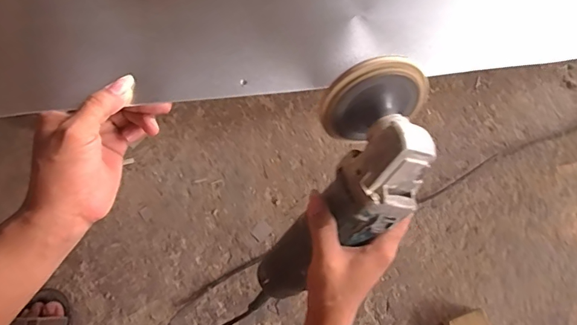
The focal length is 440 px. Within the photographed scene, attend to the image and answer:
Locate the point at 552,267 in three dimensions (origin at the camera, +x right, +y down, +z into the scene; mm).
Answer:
(442, 176, 733)

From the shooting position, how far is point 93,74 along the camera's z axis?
374 millimetres

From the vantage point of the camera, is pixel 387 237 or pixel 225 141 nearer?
pixel 387 237

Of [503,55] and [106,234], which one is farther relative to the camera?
[106,234]

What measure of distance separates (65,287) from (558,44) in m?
0.762

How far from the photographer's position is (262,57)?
15.60 inches

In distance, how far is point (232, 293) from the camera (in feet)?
2.339

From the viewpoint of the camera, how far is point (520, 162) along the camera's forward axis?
79.6cm

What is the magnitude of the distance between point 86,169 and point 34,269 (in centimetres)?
9.3

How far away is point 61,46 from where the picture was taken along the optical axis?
1.234 ft

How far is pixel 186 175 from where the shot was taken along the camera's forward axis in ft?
2.585

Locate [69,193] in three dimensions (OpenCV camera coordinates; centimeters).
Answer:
(-16.9, 2.4, 33.8)

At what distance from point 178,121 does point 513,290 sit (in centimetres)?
65.9

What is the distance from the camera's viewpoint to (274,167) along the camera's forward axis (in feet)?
2.561

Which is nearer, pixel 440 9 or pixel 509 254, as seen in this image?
pixel 440 9

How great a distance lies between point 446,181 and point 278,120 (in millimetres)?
323

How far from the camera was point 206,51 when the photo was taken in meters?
0.392

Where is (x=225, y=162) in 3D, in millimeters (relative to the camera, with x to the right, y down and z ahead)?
(-115, -1, 798)

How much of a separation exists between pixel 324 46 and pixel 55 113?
0.237m

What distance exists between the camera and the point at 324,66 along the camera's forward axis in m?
0.402

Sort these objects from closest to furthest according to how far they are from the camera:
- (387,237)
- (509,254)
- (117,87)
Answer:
1. (117,87)
2. (387,237)
3. (509,254)

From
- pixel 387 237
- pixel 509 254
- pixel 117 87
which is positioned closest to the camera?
pixel 117 87

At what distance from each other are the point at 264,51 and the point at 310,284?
0.219 metres
